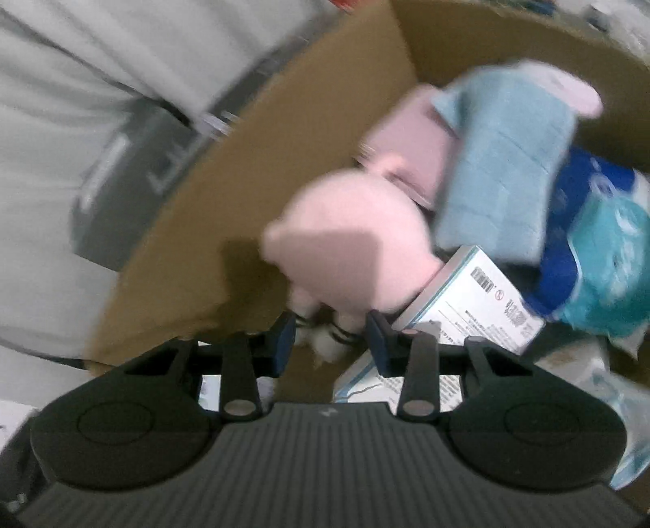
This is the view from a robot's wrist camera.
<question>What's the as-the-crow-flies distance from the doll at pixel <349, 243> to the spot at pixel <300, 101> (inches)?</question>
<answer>4 inches.</answer>
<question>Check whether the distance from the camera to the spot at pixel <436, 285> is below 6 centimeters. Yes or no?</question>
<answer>No.</answer>
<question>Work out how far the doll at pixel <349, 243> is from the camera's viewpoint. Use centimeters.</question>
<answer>15 centimeters.</answer>
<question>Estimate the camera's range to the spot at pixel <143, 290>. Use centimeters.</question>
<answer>15 centimeters.</answer>
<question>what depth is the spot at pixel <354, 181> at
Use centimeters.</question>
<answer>17 centimeters.</answer>
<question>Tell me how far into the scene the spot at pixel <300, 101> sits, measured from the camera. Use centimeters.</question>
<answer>17 centimeters.</answer>
